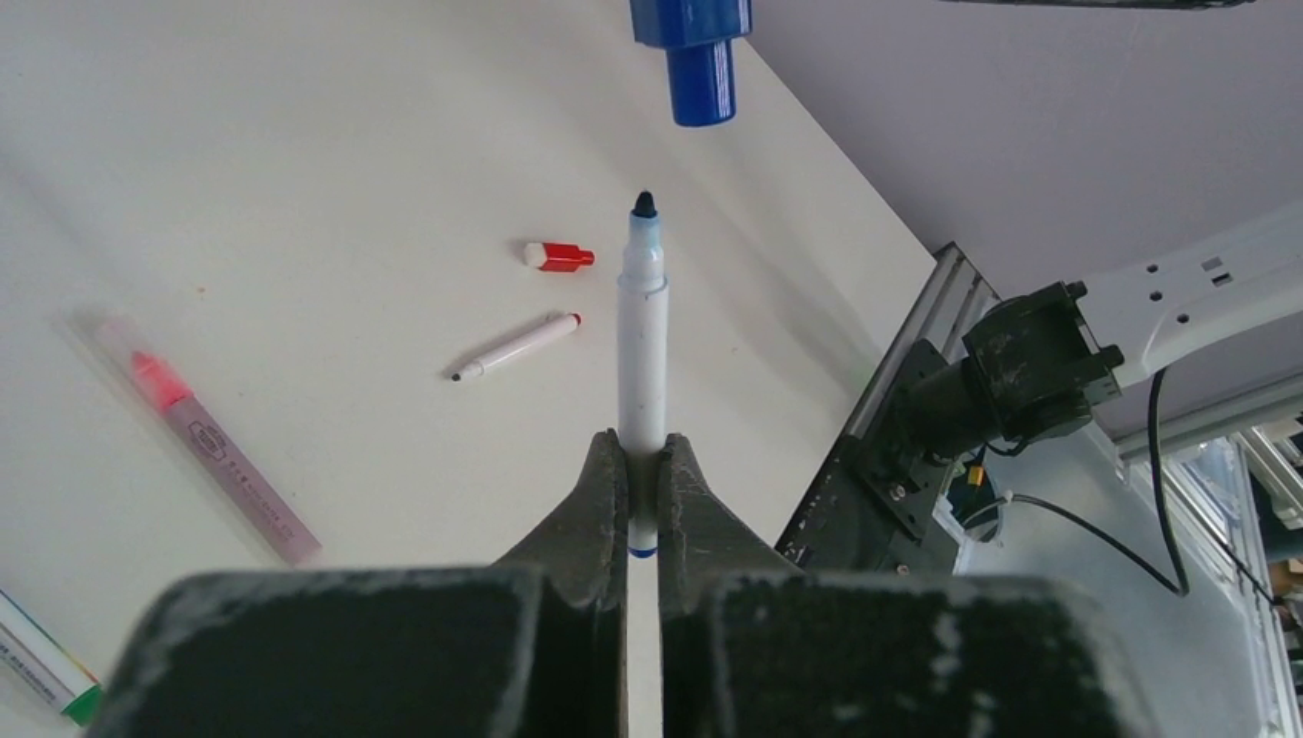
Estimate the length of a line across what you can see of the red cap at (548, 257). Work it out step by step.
True span ≈ 4.3 cm
Endpoints: (523, 257), (593, 257)
Span in the image = 593 - 523 = 70 px
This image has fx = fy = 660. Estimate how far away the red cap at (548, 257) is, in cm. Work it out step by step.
Depth = focal length * true span / span in the image = 660 * 4.3 / 70 = 40.5 cm
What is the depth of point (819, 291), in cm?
54.5
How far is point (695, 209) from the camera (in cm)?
49.8
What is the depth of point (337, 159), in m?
0.340
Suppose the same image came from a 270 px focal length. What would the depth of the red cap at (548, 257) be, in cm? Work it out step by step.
Depth = focal length * true span / span in the image = 270 * 4.3 / 70 = 16.6 cm
